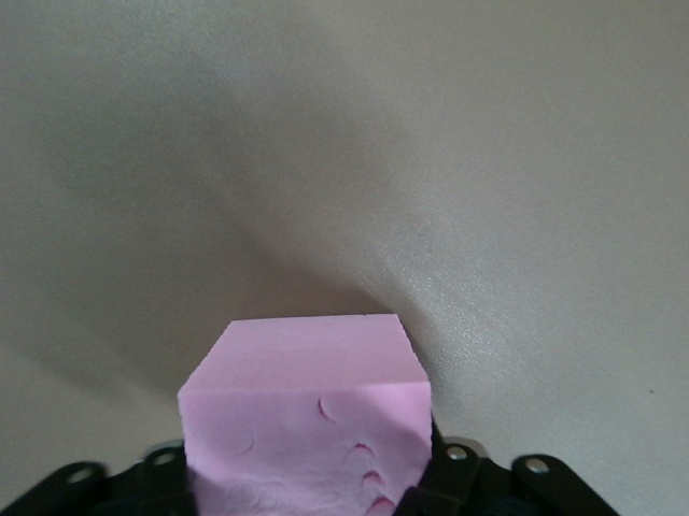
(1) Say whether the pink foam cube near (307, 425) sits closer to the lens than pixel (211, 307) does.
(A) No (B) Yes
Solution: (B)
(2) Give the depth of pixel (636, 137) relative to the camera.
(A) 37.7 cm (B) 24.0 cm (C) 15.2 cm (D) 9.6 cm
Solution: (C)
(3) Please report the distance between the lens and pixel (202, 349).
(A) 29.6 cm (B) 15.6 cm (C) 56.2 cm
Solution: (B)
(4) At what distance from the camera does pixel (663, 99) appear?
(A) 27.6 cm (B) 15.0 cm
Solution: (B)
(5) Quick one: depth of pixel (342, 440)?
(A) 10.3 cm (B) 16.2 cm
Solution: (A)
